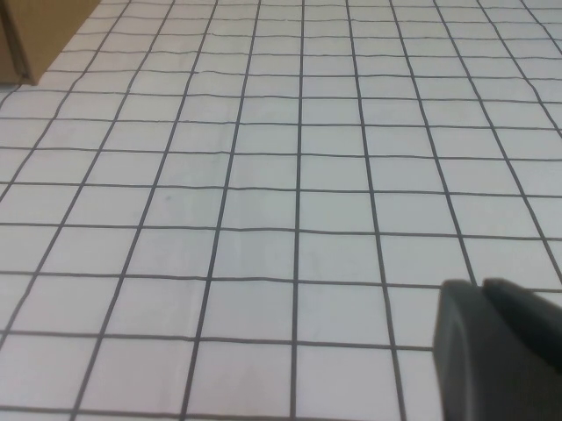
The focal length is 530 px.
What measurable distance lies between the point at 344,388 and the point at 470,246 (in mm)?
120

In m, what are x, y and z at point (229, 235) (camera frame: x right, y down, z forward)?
(-0.026, 0.011, 0.315)

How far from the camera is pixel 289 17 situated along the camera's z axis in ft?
1.811

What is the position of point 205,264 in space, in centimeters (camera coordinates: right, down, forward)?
(-3.8, 2.7, 29.8)

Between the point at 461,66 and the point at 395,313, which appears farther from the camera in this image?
the point at 461,66

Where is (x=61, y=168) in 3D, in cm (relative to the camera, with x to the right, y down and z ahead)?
(-14.5, -3.3, 36.7)

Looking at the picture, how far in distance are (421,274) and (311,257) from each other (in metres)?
0.061

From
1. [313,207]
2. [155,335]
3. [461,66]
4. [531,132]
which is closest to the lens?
[155,335]

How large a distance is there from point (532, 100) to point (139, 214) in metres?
0.315

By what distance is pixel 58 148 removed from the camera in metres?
0.385

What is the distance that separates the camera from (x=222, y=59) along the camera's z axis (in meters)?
0.486

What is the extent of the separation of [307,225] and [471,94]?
20.6cm

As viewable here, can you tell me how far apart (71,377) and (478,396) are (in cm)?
21.7

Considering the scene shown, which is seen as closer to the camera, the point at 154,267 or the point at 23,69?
the point at 154,267

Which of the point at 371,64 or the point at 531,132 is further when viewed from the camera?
the point at 371,64

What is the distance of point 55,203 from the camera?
0.340 metres

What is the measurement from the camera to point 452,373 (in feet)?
0.344

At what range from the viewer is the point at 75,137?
395 mm

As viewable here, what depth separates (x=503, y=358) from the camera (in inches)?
3.24

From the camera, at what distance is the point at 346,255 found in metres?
0.301

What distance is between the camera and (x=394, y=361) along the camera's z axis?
0.821 feet

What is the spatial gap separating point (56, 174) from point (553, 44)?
44.7 cm

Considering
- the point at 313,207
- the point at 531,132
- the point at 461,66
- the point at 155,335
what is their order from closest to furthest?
the point at 155,335
the point at 313,207
the point at 531,132
the point at 461,66
